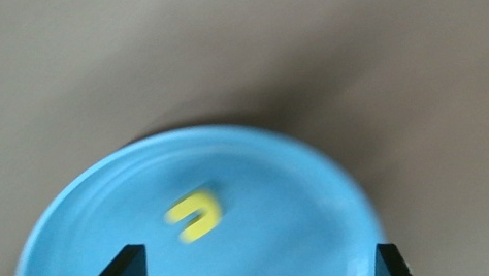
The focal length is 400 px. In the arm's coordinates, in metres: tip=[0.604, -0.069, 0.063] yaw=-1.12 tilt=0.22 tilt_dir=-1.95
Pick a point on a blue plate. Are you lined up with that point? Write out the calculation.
Blue plate: at (259, 233)
Going straight down, the gripper lands at: (251, 185)
Offset right in the image ≈ 0.003 m
Offset up in the image ≈ -0.030 m
Image right, in the arm's axes = (cos(yaw), sin(yaw)) = (cos(-1.12), sin(-1.12)) = (0.436, -0.900)
Image up, in the arm's axes = (-sin(yaw), cos(yaw)) = (0.900, 0.436)
Move = offset right × image right + offset up × image up = 0.003 × (0.436, -0.900) + (-0.030) × (0.900, 0.436) = (-0.026, -0.016) m
New position = tip + move = (0.604, -0.069) + (-0.026, -0.016) = (0.578, -0.085) m
Length of the move = √((-0.026)² + (-0.016)²) = 0.031 m
Lined up (within 0.02 m)? 0.031 ≥ 0.02, so no
